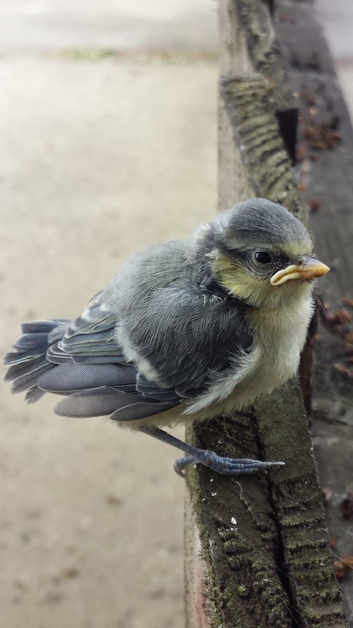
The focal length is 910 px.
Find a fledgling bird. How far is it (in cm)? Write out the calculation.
Position in the image: (183, 331)
Edge pixels: (30, 402), (316, 261)
Size in the image = sqrt((316 - 30)^2 + (402 - 261)^2) = 319 px
Actual size ≈ 8.0 cm
Depth = focal length * actual size / size in the image = 910 * 8.0 / 319 = 22.8 cm
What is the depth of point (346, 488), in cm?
24.4
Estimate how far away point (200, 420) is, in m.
0.230
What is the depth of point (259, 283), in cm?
22.3
